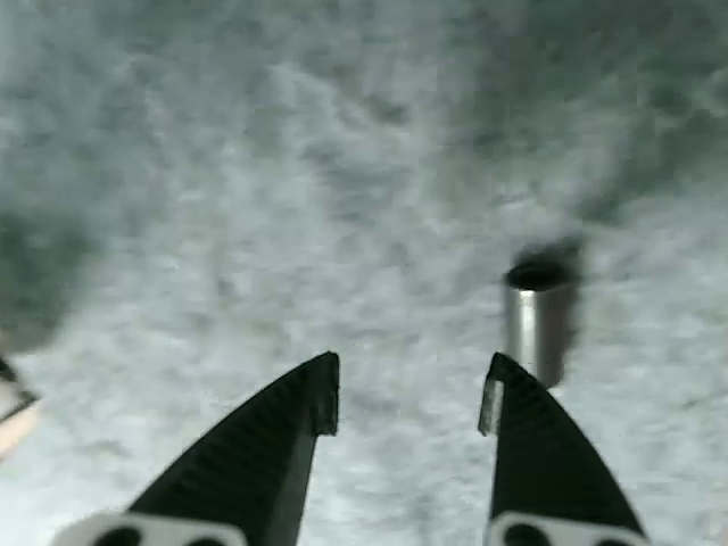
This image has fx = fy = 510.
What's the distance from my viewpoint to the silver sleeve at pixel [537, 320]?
about 14.8cm

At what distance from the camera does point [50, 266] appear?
about 17.5cm

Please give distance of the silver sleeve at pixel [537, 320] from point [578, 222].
about 3.0cm

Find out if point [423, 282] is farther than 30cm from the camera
no

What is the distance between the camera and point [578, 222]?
about 14.5cm

